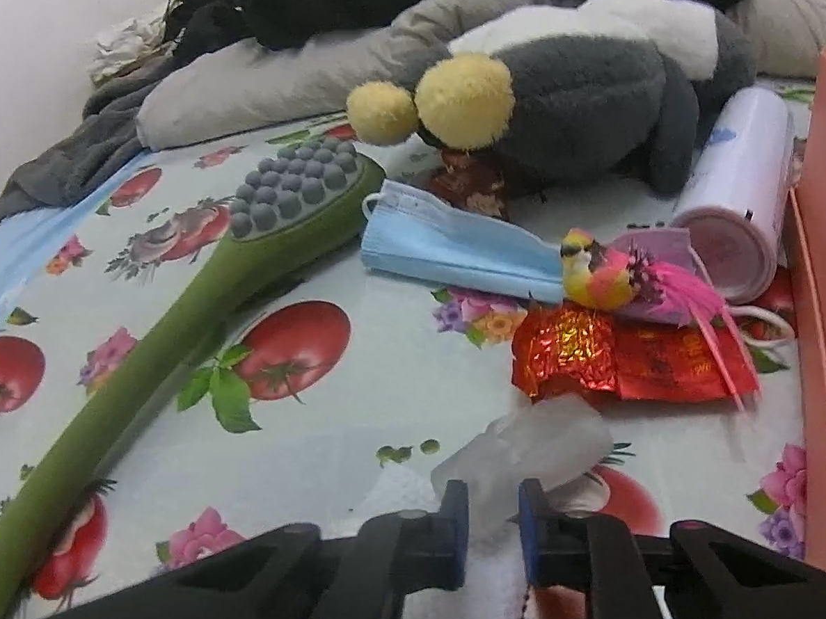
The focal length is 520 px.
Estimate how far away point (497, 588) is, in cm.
17.1
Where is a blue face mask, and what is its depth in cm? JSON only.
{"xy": [453, 252], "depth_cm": 26.4}
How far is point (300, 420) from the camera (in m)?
0.229
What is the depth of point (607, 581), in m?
0.079
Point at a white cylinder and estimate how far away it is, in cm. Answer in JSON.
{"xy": [745, 189], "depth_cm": 21.8}
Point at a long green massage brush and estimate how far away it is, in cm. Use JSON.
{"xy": [154, 363], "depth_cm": 24.1}
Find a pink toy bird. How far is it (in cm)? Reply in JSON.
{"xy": [613, 276], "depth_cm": 21.6}
